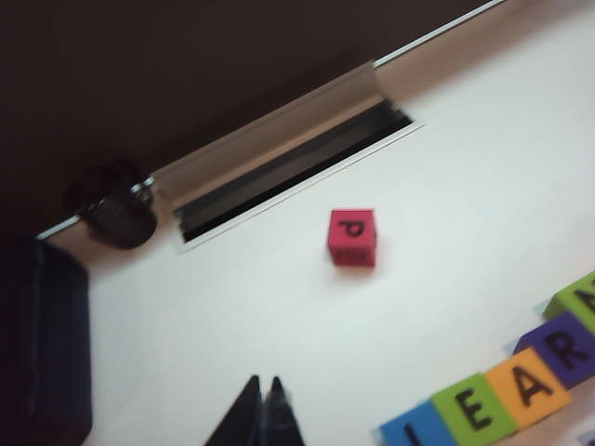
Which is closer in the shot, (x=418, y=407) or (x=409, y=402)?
(x=418, y=407)

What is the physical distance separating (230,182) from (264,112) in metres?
0.12

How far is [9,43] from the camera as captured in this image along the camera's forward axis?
0.43 metres

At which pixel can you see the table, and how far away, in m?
(279, 315), 0.487 m

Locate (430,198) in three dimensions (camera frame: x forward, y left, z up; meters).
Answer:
(0.526, -0.156, 0.032)

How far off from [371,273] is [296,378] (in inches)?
5.64

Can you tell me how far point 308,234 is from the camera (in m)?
0.54

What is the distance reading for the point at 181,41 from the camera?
506mm

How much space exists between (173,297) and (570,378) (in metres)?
0.43

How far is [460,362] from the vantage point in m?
0.41

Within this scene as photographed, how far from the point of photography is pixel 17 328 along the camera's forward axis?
451 mm

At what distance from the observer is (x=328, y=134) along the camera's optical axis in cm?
62.9

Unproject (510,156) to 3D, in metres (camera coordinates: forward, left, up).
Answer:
(0.533, -0.258, 0.085)

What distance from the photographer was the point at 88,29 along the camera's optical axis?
1.498 ft

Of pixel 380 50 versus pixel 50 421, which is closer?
pixel 50 421

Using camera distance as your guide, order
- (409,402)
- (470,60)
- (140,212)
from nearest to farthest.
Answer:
(409,402), (140,212), (470,60)

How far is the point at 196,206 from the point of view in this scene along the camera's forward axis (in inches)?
24.10

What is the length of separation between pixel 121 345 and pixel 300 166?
32.9cm
